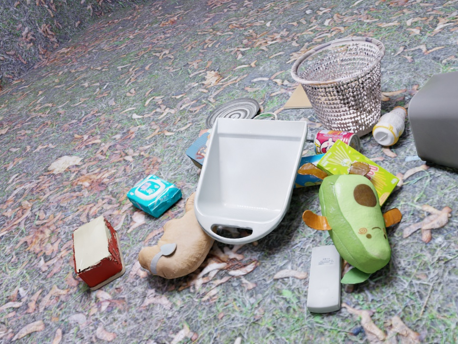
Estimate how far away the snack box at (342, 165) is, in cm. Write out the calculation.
Edge pixels: (326, 152), (390, 193)
Physical size ≈ 15.8 cm
Apparent size = √((390 - 326)² + (193 - 152)²) = 76 px
Focal length ≈ 440 px
Depth = focal length × physical size / apparent size = 440 × 15.8 / 76 = 91.5 cm
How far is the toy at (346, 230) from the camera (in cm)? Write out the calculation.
Edge pixels: (350, 174), (350, 284)
Physical size ≈ 20.0 cm
Apparent size = 284 - 174 = 110 px
Depth = focal length × physical size / apparent size = 440 × 20.0 / 110 = 80.0 cm
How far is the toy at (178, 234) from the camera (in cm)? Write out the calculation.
Edge pixels: (195, 195), (138, 258)
Physical size ≈ 18.3 cm
Apparent size = √((195 - 138)² + (258 - 195)²) = 85 px
Depth = focal length × physical size / apparent size = 440 × 18.3 / 85 = 94.7 cm
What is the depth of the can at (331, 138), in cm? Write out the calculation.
Edge pixels: (314, 142), (359, 139)
Physical size ≈ 10.8 cm
Apparent size = √((359 - 314)² + (142 - 139)²) = 45 px
Depth = focal length × physical size / apparent size = 440 × 10.8 / 45 = 105.6 cm
